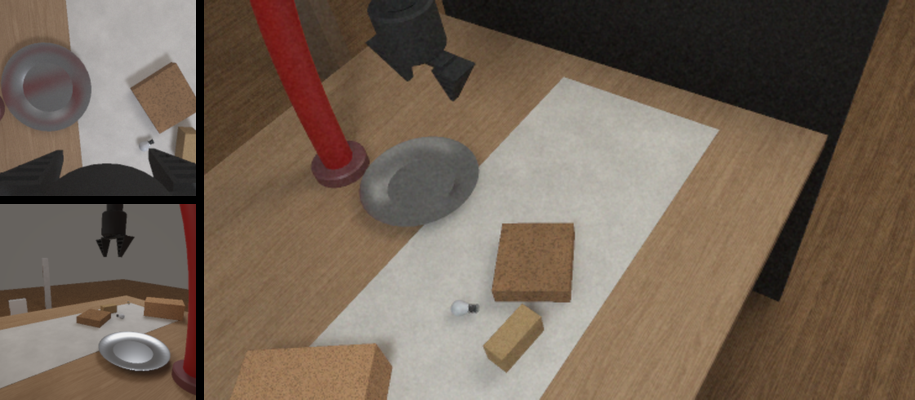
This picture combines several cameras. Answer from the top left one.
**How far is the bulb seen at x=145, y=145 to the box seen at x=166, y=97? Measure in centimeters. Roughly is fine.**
Around 12 centimeters, point to point.

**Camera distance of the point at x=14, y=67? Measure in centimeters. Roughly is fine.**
Estimated at 37 centimeters.

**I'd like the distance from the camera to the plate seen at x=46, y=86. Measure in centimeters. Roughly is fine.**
39 centimeters, roughly.

